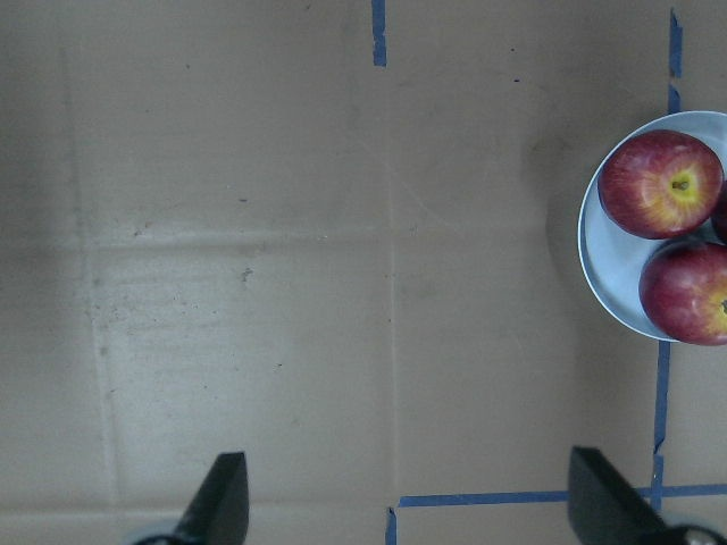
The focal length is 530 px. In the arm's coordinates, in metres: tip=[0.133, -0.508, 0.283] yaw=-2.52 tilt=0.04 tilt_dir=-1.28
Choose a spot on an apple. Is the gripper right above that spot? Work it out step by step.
Apple: pixel (660, 182)
Where the gripper would land: (379, 320)
Error right in the picture ≈ 0.194 m
Error up in the picture ≈ 0.104 m
Picture right, in the arm's axes = (cos(yaw), sin(yaw)) = (cos(-2.52), sin(-2.52)) = (-0.813, -0.582)
Picture up, in the arm's axes = (-sin(yaw), cos(yaw)) = (0.582, -0.813)
Move = error right × picture right + error up × picture up = 0.194 × (-0.813, -0.582) + 0.104 × (0.582, -0.813) = (-0.097, -0.197) m
New position = tip + move = (0.133, -0.508) + (-0.097, -0.197) = (0.036, -0.705) m
Length of the move = √((-0.097)² + (-0.197)²) = 0.220 m
Lined up (within 0.02 m)? 0.220 ≥ 0.02, so no
